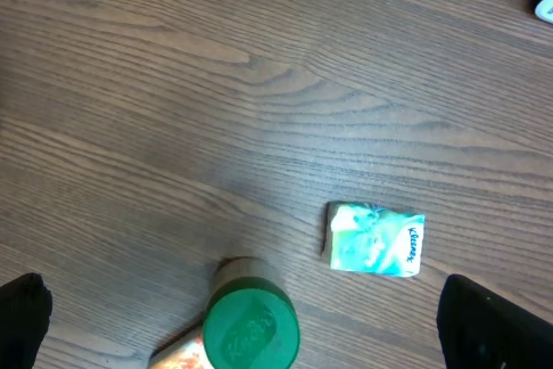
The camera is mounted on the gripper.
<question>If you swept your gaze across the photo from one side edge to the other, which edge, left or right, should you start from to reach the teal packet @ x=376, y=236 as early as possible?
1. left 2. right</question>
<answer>2</answer>
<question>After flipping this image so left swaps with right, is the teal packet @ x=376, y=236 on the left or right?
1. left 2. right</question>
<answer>1</answer>
